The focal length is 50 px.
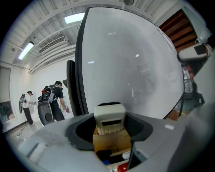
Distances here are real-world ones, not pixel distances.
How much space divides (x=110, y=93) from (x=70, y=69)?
0.120 metres

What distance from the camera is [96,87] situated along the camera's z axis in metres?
0.124

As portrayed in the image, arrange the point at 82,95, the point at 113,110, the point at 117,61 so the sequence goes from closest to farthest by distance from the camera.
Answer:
the point at 113,110, the point at 82,95, the point at 117,61

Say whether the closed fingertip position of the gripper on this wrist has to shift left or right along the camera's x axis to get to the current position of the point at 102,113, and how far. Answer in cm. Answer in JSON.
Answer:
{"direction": "left", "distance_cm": 1.9}

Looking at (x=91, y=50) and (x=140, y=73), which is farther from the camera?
(x=140, y=73)

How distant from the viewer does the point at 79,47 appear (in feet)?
0.374

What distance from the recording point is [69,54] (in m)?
1.534

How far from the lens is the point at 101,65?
0.127 metres

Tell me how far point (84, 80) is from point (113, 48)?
0.427 ft

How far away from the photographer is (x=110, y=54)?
134mm

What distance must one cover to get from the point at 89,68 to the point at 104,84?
5.5 cm

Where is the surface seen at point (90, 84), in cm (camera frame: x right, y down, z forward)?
(-4.5, -0.4, 12.1)

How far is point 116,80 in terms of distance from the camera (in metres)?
0.140

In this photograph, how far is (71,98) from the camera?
10.7 centimetres

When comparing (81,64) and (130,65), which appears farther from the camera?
(130,65)

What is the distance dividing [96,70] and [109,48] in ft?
0.276

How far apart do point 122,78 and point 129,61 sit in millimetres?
63

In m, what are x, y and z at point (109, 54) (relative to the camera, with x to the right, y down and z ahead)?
(0.002, -0.091, 0.133)

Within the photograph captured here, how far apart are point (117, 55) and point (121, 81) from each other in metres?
0.079

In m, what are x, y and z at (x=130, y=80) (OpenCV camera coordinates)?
(0.063, -0.016, 0.142)

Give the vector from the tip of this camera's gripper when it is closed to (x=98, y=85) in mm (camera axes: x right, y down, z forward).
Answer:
(-33, -55, 15)

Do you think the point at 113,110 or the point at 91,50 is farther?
the point at 91,50

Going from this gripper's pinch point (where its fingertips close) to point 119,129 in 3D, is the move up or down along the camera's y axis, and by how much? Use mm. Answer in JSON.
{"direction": "down", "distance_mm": 46}

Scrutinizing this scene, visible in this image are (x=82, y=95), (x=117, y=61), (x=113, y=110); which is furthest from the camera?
(x=117, y=61)

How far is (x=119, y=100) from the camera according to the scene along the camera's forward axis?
0.140 metres

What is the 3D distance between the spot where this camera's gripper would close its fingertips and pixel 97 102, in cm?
4.0

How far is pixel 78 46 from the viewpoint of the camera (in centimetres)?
11.3
